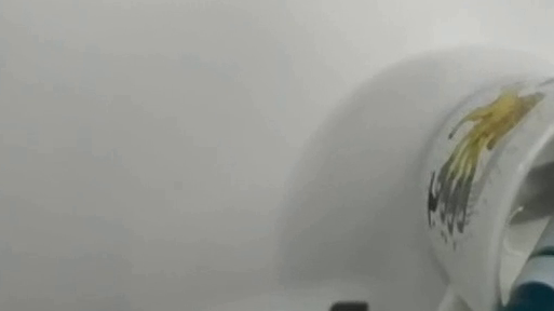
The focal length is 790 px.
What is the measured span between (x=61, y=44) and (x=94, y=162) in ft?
0.11

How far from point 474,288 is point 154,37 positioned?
0.12 metres

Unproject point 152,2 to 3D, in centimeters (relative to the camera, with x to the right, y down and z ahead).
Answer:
(-3.4, -4.3, 24.5)

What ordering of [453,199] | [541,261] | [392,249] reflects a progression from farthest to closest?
[392,249] → [453,199] → [541,261]

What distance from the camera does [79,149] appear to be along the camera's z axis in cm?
24.8

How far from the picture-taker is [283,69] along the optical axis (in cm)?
25.2

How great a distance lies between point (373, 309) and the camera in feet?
0.88

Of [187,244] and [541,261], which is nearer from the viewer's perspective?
[541,261]

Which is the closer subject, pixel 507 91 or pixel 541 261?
pixel 541 261

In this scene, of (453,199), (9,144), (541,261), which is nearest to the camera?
(541,261)

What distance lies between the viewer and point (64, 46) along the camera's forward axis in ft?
0.80

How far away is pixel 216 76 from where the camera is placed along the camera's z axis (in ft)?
0.82

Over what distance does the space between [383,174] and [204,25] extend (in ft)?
0.24

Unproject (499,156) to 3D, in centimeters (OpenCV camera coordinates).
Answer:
(5.4, 0.0, 19.0)

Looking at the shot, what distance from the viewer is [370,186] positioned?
0.26m

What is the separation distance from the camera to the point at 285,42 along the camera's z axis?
0.25 metres

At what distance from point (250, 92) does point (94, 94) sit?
0.04 meters

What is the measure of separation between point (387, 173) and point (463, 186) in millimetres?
53

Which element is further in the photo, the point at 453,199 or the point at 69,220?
the point at 69,220

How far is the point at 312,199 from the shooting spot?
25.9 centimetres

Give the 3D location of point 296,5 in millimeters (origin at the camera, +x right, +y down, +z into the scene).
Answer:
(7, -45, 250)

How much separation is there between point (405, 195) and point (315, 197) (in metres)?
0.03

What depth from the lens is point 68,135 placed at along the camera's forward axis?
0.811 feet
